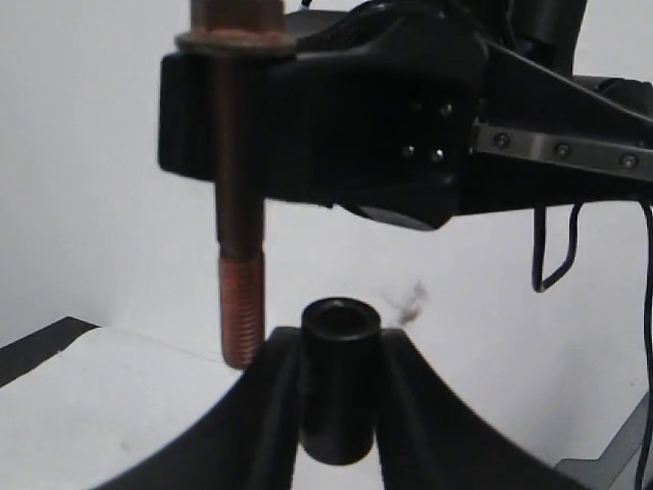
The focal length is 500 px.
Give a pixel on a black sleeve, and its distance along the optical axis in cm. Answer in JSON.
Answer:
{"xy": [340, 393], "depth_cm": 10.1}

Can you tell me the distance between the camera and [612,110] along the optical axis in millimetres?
133

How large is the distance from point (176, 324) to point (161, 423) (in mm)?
201

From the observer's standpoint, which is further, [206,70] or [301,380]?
[301,380]

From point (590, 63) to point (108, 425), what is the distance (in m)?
0.691

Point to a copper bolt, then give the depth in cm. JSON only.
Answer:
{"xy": [240, 225], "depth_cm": 9.2}

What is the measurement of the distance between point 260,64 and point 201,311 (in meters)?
0.756

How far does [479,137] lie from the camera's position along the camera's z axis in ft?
0.453

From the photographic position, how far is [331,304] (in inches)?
4.24

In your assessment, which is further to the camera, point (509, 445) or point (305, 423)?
point (305, 423)

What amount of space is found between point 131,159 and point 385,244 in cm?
40.0

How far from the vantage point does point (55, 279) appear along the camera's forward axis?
0.848 metres

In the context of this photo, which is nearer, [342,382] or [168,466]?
[168,466]

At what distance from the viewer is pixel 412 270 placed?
2.244 feet

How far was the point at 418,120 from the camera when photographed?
0.132 meters

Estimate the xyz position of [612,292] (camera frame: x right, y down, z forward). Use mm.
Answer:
(351, 85, 626)

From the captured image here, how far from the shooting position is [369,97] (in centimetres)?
10.7

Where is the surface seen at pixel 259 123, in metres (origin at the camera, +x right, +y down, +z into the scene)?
(-0.011, -0.017, 0.084)

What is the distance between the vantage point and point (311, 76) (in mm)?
88
